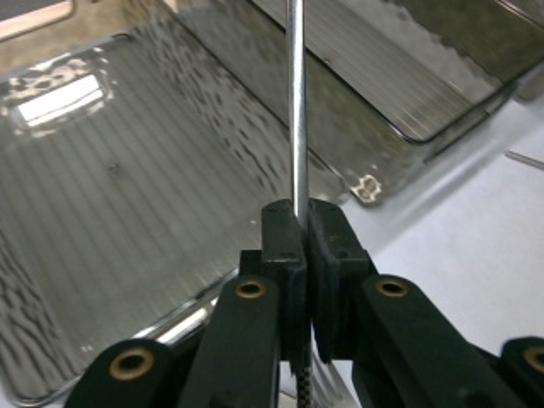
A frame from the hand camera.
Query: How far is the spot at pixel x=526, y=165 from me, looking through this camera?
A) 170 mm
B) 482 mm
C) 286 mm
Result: C
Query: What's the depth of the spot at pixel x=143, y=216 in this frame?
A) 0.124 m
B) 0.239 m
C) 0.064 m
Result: B
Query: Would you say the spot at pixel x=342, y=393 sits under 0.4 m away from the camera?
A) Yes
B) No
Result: A
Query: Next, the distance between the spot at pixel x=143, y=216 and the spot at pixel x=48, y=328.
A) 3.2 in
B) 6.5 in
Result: A
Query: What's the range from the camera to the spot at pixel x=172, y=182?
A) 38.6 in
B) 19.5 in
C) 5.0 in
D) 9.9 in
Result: D
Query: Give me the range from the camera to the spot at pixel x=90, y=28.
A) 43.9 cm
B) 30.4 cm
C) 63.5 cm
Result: B
